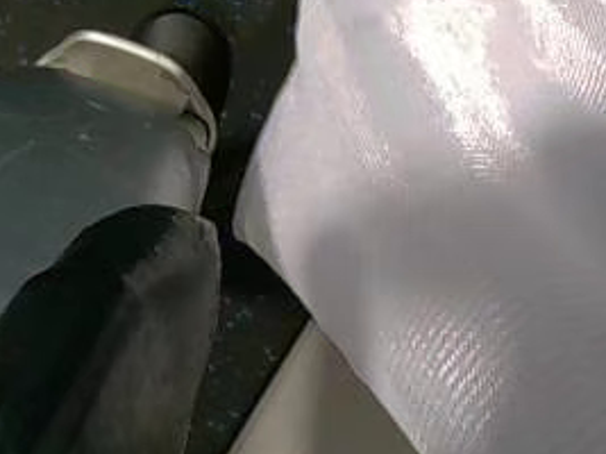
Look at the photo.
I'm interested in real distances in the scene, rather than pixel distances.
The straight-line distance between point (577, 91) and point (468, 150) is 0.023 m.
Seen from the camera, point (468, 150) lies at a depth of 0.164 m.
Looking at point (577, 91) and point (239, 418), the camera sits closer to point (577, 91).
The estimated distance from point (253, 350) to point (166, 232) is 0.569 m.
